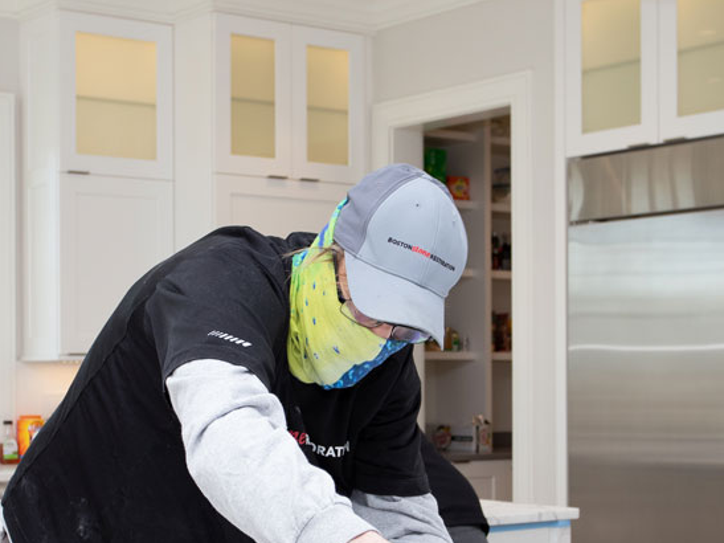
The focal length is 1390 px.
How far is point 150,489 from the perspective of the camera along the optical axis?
4.85ft

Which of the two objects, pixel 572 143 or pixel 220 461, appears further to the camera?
pixel 572 143

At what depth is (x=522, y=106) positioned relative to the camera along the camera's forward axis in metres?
5.27

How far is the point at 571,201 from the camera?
5059 mm

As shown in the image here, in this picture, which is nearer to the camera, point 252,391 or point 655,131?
point 252,391

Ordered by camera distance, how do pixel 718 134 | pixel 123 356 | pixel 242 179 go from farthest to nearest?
pixel 242 179, pixel 718 134, pixel 123 356

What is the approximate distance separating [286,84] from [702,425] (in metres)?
2.16

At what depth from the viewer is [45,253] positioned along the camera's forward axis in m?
5.33

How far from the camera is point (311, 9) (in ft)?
18.7

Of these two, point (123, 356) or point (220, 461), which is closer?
point (220, 461)

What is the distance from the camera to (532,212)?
522 cm

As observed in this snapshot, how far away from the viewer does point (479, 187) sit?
6674mm

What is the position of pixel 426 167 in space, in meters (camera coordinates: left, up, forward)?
(-0.28, 0.46, 6.25)

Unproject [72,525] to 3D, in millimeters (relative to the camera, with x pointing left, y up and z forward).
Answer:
(321, -280, 1503)

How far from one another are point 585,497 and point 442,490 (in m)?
2.35

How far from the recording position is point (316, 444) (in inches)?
62.0

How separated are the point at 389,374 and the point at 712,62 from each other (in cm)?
331

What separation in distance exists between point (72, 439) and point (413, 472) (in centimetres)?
43

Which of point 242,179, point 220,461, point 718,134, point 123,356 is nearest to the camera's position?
point 220,461

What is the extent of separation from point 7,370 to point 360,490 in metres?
4.02

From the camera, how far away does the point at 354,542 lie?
114 cm

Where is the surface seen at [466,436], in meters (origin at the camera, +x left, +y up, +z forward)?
(-0.48, -0.76, 6.34)

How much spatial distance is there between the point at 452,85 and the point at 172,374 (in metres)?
4.39
